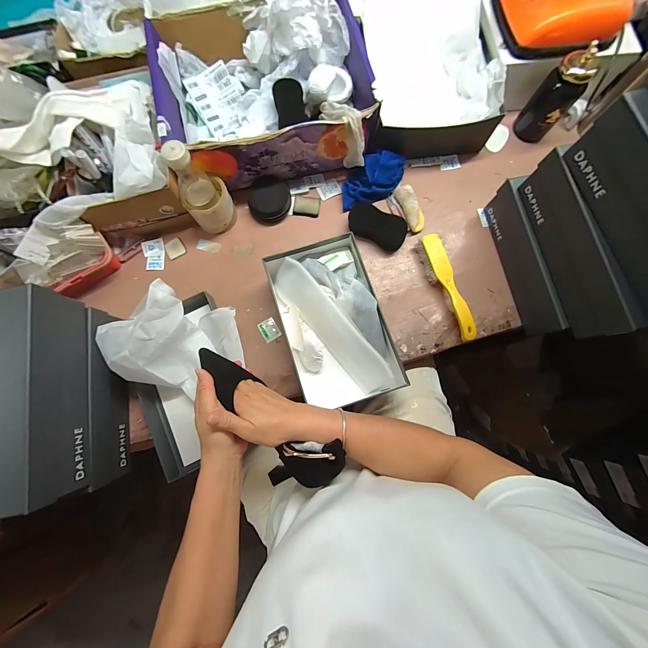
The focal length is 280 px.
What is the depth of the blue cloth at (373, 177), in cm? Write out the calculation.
Opposite edges: (341, 188), (404, 167)
Physical size parallel to the image plane ≈ 14.5 cm
Size in the image = sqrt((404 - 341)^2 + (188 - 167)^2) = 66 px
Depth = focal length * physical size / size in the image = 280 * 14.5 / 66 = 61.5 cm
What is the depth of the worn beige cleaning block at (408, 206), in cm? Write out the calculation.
Opposite edges: (398, 186), (420, 231)
Physical size parallel to the image plane ≈ 11.1 cm
Size in the image = sqrt((420 - 398)^2 + (231 - 186)^2) = 50 px
Depth = focal length * physical size / size in the image = 280 * 11.1 / 50 = 62.2 cm
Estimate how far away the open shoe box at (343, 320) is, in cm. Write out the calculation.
Opposite edges: (309, 245), (361, 402)
Physical size parallel to the image plane ≈ 31.6 cm
Size in the image = sqrt((361 - 309)^2 + (402 - 245)^2) = 165 px
Depth = focal length * physical size / size in the image = 280 * 31.6 / 165 = 53.6 cm
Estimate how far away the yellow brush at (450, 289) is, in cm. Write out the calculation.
Opposite edges: (427, 235), (471, 340)
Physical size parallel to the image plane ≈ 23.3 cm
Size in the image = sqrt((471 - 427)^2 + (340 - 235)^2) = 114 px
Depth = focal length * physical size / size in the image = 280 * 23.3 / 114 = 57.2 cm
